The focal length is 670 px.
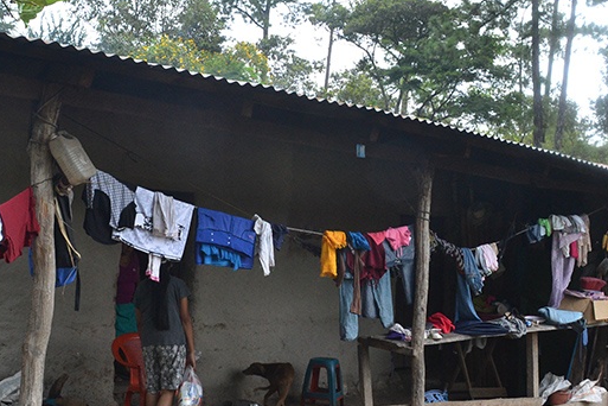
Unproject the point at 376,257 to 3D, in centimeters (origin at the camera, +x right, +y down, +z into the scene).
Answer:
(66, 50, 615)

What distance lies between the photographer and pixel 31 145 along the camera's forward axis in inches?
169

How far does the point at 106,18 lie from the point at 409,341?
21.6 meters

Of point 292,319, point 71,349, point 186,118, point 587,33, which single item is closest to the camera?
point 186,118

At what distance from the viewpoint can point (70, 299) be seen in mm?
6236

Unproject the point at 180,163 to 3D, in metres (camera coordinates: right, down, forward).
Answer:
(-1.24, -0.40, 6.71)

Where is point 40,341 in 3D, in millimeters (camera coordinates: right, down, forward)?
(-1683, 883, 4240)

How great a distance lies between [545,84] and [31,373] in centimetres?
2220

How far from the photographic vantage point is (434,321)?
7193 mm

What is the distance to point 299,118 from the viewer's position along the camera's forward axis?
223 inches

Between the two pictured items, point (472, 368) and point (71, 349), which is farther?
point (472, 368)

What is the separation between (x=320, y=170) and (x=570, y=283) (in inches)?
142

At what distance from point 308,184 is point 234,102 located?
2.76 metres

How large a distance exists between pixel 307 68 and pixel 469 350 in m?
19.7

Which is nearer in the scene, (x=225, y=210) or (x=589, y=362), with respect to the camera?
(x=225, y=210)

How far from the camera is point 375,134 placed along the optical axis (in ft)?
19.2

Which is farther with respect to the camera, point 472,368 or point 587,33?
point 587,33

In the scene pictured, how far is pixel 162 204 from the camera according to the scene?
4.84m

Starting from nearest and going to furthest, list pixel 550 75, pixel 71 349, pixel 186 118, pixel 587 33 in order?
pixel 186 118 < pixel 71 349 < pixel 587 33 < pixel 550 75

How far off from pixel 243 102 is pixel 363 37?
18.0 m

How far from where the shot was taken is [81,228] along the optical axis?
6286 mm

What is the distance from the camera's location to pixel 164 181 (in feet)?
21.7

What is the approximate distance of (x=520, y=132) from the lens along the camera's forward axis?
22.5 m
